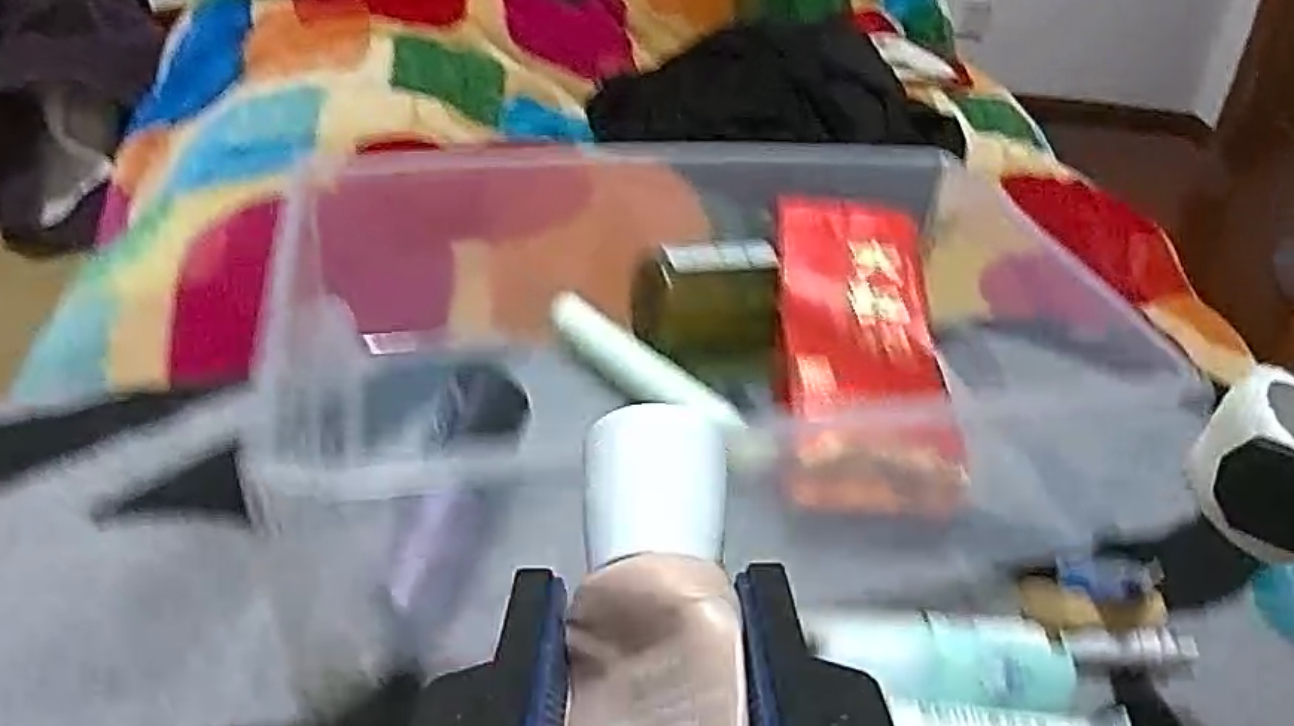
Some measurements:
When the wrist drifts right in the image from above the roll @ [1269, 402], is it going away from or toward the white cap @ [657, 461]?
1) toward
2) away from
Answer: 2) away from
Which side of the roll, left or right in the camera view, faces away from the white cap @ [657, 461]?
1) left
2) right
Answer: 2) right
